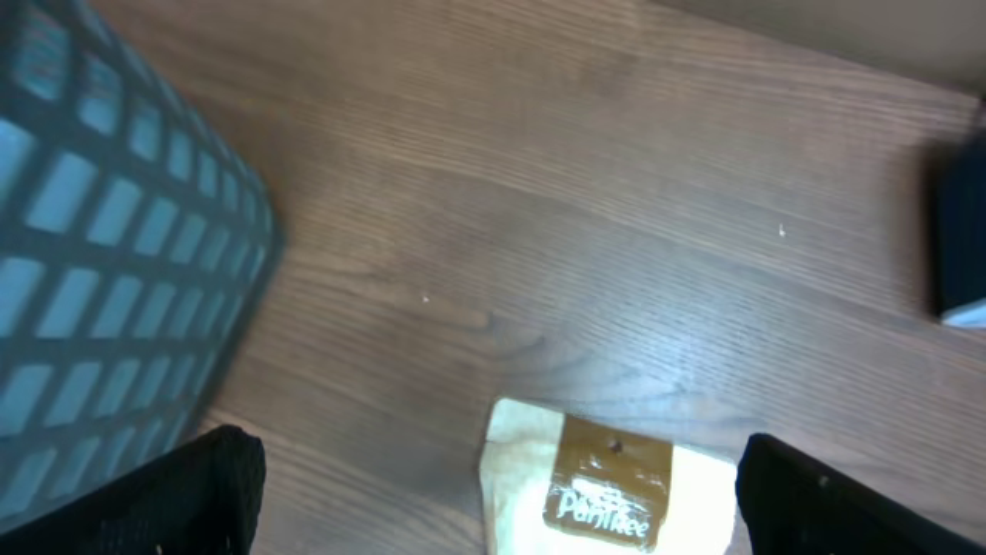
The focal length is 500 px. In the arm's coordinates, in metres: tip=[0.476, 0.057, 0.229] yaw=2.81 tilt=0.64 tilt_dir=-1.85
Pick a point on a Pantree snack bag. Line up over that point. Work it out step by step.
Pantree snack bag: pixel (596, 491)
Going straight down, the gripper lands at: (505, 395)
Error right in the picture ~ 0.053 m
Error up in the picture ~ -0.053 m
Picture right, in the arm's axes = (cos(yaw), sin(yaw)) = (cos(2.81), sin(2.81)) = (-0.946, 0.326)
Picture up, in the arm's axes = (-sin(yaw), cos(yaw)) = (-0.326, -0.946)
Move = error right * picture right + error up * picture up = 0.053 * (-0.946, 0.326) + (-0.053) * (-0.326, -0.946) = (-0.033, 0.067) m
Target = tip + move = (0.476, 0.057) + (-0.033, 0.067) = (0.443, 0.124) m
Length of the move = sqrt((-0.033)**2 + 0.067**2) = 0.075 m
Lined up before moving (within 0.02 m)? 0.075 >= 0.02, so no
